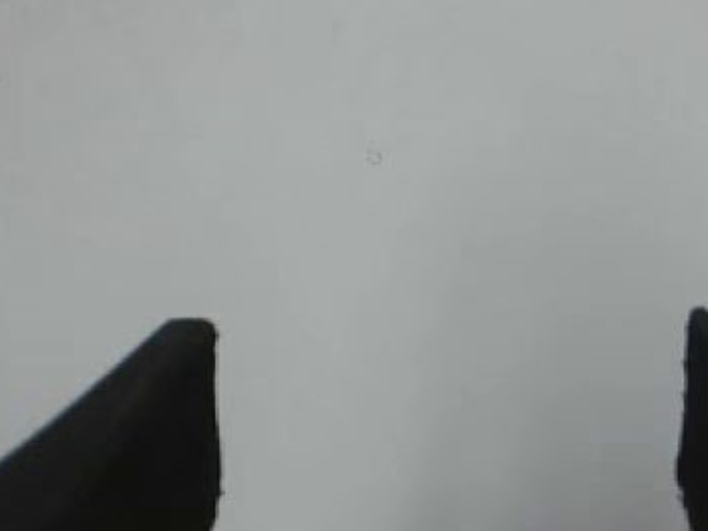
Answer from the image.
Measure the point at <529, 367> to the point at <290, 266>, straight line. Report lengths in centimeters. Roughly 10.3 cm.
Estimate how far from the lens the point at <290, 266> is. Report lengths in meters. Close to 0.399 m.
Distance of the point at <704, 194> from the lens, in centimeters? Roughly 40.2 cm from the viewpoint.
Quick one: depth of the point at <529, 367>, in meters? Estimated at 0.368 m.
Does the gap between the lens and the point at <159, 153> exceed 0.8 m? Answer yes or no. no
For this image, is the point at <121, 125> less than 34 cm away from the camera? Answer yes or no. no
